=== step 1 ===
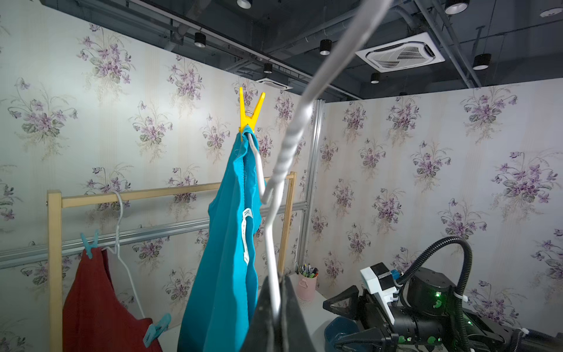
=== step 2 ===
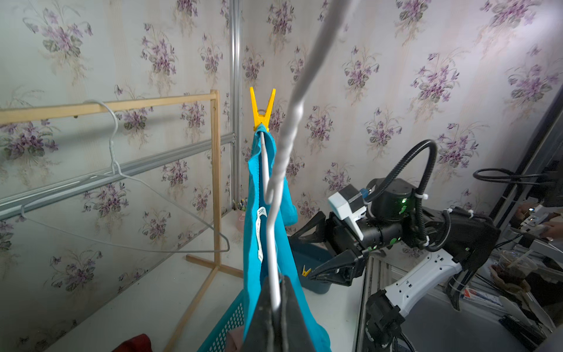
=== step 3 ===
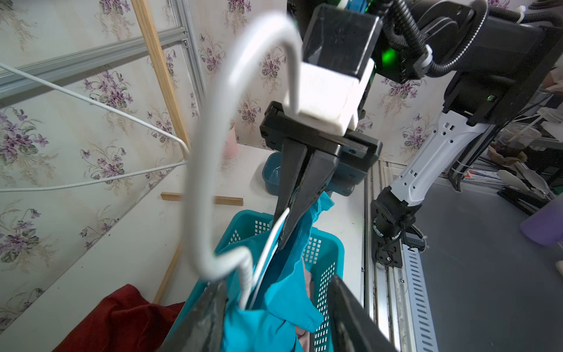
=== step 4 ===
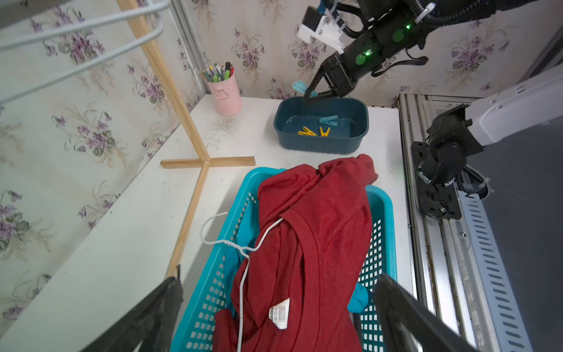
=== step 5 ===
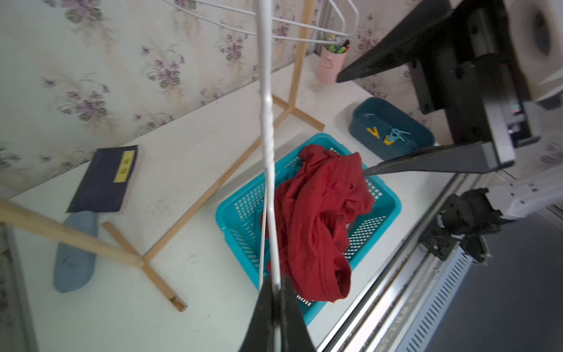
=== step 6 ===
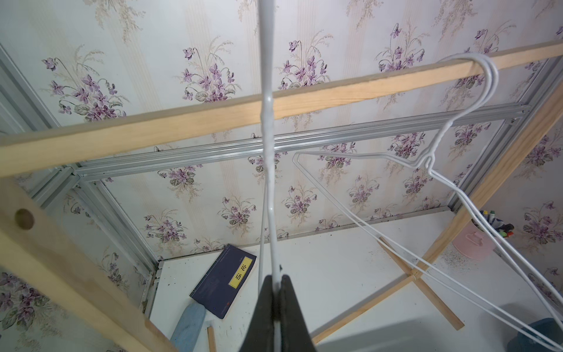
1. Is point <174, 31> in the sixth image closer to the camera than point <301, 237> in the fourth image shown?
No
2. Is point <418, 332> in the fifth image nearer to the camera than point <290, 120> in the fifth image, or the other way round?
Point <418, 332> in the fifth image
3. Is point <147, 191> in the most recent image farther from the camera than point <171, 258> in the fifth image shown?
Yes
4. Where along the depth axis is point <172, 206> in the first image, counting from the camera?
73 centimeters
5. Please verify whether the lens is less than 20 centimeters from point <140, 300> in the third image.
No
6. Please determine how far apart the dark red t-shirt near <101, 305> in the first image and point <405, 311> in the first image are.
57 centimeters
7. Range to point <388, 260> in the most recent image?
65 centimeters
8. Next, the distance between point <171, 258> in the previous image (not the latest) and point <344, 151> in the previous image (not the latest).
48 centimeters
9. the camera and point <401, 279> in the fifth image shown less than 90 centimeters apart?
Yes
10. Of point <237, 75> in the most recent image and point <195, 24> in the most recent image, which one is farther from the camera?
Point <237, 75> in the most recent image
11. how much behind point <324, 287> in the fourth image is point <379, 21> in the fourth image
6 centimeters
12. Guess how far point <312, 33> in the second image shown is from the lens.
73 centimeters
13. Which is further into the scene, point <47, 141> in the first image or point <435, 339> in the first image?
Point <47, 141> in the first image
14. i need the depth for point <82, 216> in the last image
47 centimeters
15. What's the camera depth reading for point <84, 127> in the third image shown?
51 centimeters
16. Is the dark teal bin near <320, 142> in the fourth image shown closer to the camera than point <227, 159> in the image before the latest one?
Yes
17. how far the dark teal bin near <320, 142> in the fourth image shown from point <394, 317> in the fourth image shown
45 centimeters
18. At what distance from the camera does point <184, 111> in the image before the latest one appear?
70 centimeters
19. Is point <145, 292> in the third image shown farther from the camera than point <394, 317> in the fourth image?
Yes
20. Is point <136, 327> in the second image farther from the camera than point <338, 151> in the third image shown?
Yes
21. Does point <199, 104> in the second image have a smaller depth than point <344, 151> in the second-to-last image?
No
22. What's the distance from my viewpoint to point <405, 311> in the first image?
36 centimeters
